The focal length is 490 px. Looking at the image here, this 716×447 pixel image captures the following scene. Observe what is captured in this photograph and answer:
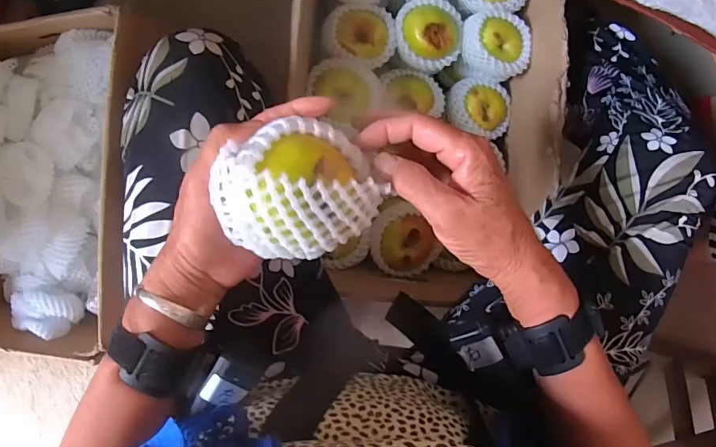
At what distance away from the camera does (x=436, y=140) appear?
0.276m

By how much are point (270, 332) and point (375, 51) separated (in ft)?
1.100

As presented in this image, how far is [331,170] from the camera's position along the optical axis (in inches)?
10.29

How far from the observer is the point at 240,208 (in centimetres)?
24.9

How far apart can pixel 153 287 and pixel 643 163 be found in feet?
1.265

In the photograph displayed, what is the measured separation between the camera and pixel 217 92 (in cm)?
37.9

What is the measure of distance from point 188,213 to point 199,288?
0.155 feet

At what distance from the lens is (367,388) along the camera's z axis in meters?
0.317

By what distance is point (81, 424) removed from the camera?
25.2 cm

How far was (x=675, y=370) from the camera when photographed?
66.4 centimetres

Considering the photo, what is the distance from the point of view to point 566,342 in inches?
10.54

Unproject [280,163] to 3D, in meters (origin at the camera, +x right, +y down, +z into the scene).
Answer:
(-0.040, -0.032, 0.256)

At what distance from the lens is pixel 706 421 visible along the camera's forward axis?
0.644 meters

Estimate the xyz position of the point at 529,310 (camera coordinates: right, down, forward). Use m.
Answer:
(0.104, 0.050, 0.279)

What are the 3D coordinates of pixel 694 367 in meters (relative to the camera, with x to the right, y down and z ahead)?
(0.589, 0.220, 0.672)

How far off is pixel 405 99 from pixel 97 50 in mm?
365

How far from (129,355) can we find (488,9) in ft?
1.639

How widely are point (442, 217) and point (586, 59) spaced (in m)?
0.334
